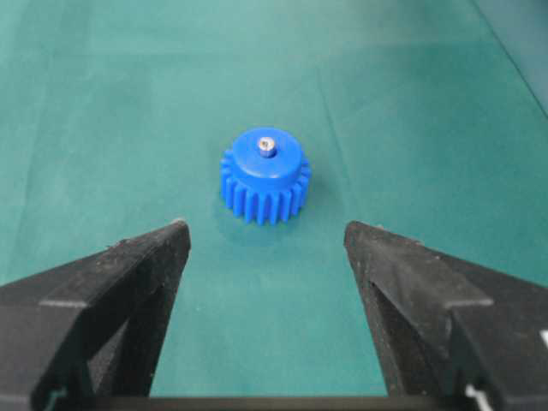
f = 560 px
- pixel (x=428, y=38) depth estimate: 0.57 m
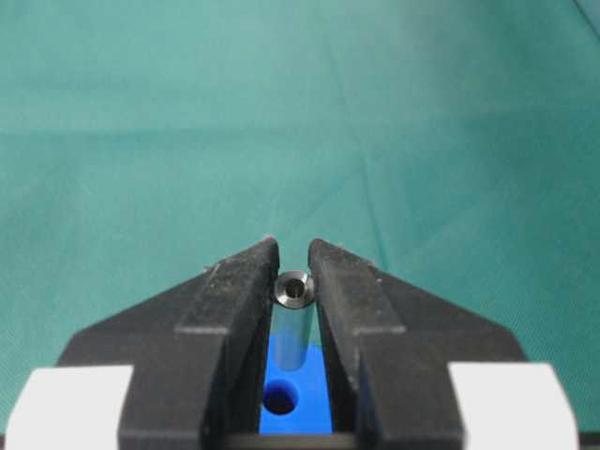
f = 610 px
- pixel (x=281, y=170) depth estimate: 0.34 m
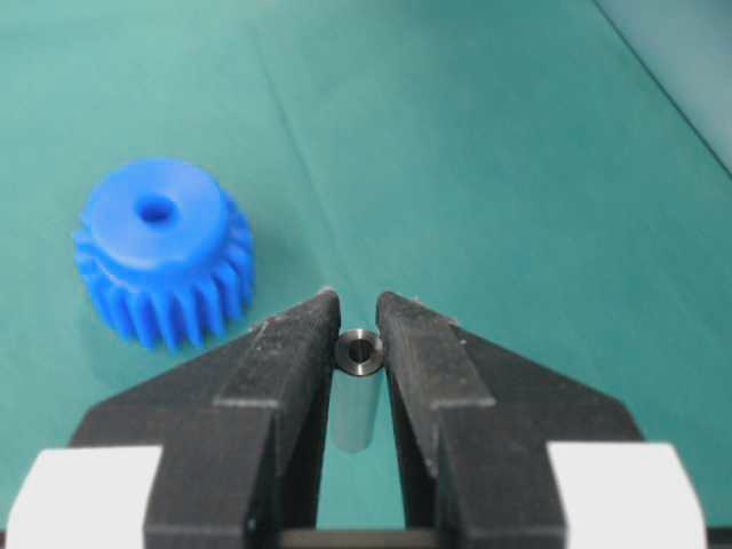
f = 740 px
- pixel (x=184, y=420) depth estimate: 0.08 m
